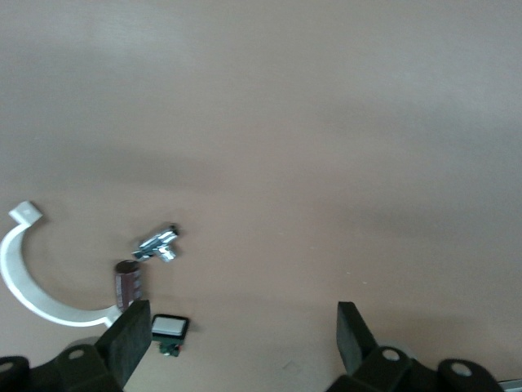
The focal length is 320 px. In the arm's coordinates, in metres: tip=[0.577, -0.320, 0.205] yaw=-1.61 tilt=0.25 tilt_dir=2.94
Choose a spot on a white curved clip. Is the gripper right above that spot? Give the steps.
White curved clip: at (19, 281)
Where the gripper would land: (261, 192)
Error right in the picture ≈ -0.321 m
Error up in the picture ≈ -0.116 m
Picture right, in the arm's axes = (cos(yaw), sin(yaw)) = (cos(-1.61), sin(-1.61)) = (-0.039, -0.999)
Picture up, in the arm's axes = (-sin(yaw), cos(yaw)) = (0.999, -0.039)
Move = error right × picture right + error up × picture up = -0.321 × (-0.039, -0.999) + (-0.116) × (0.999, -0.039) = (-0.103, 0.325) m
Goal = tip + move = (0.577, -0.320) + (-0.103, 0.325) = (0.474, 0.005) m
Length of the move = √((-0.103)² + 0.325²) = 0.341 m
Lined up (within 0.02 m)? 0.341 ≥ 0.02, so no
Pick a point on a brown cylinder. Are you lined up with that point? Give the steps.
Brown cylinder: at (127, 281)
Where the gripper would land: (261, 192)
Error right in the picture ≈ -0.167 m
Error up in the picture ≈ -0.107 m
Picture right, in the arm's axes = (cos(yaw), sin(yaw)) = (cos(-1.61), sin(-1.61)) = (-0.039, -0.999)
Picture up, in the arm's axes = (-sin(yaw), cos(yaw)) = (0.999, -0.039)
Move = error right × picture right + error up × picture up = -0.167 × (-0.039, -0.999) + (-0.107) × (0.999, -0.039) = (-0.100, 0.171) m
Goal = tip + move = (0.577, -0.320) + (-0.100, 0.171) = (0.477, -0.149) m
Length of the move = √((-0.100)² + 0.171²) = 0.198 m
Lined up (within 0.02 m)? 0.198 ≥ 0.02, so no
